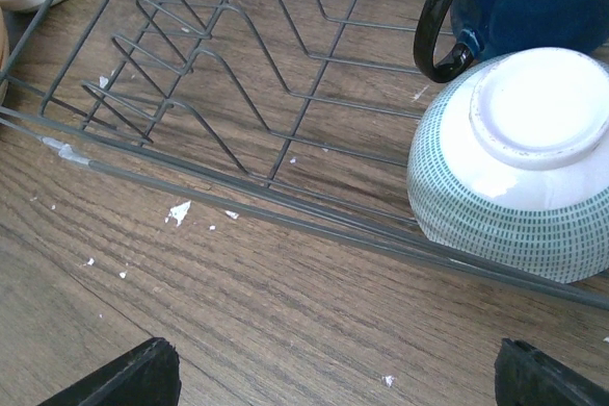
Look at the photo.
The lateral move that lines the hand up with the bowl at (540, 166) is 0.073 meters to the right.
To touch the mug at (540, 4), the robot must shift its gripper 0.090 meters to the right, 0.082 meters up and 0.130 meters forward.
Counting only the direction the gripper points, the bowl at (540, 166) is ahead of the jaw tips by 0.068 meters.
